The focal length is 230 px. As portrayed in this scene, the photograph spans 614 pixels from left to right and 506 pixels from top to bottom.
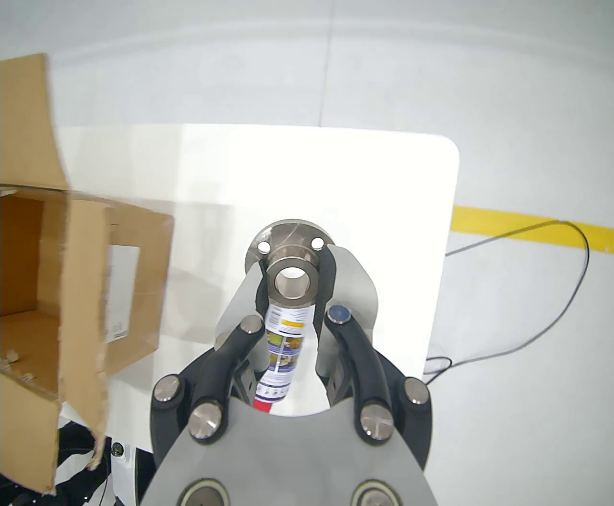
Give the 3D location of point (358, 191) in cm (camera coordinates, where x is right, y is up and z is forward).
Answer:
(7.5, 8.0, 33.6)

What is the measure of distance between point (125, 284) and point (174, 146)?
0.23 m

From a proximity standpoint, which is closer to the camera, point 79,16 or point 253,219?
point 253,219

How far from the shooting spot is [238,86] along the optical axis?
98.3 cm

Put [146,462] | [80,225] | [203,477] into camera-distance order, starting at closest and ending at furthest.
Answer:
1. [203,477]
2. [80,225]
3. [146,462]

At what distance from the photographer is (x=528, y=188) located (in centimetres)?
78.6

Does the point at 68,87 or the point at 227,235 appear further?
the point at 68,87

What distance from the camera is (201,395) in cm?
6.1

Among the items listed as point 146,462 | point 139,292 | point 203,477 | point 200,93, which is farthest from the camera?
point 200,93

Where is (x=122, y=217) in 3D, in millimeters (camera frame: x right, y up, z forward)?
(-229, 37, 281)

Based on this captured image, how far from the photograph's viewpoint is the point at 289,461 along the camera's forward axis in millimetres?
50

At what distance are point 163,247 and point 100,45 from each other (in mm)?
1532

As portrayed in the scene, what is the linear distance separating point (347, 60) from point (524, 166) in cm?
79.4

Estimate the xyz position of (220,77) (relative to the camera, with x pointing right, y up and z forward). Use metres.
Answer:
(-0.379, 0.750, 0.996)

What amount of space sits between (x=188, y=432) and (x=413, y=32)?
1346 millimetres

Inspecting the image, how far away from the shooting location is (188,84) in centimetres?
101.2

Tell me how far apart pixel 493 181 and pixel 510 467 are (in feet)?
3.43

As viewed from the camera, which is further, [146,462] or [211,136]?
[146,462]

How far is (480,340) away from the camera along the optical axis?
790 millimetres

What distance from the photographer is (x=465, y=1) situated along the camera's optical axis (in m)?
0.87

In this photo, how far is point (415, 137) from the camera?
1.067 ft

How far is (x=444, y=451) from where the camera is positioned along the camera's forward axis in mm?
807

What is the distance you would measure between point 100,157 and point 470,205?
103.6cm
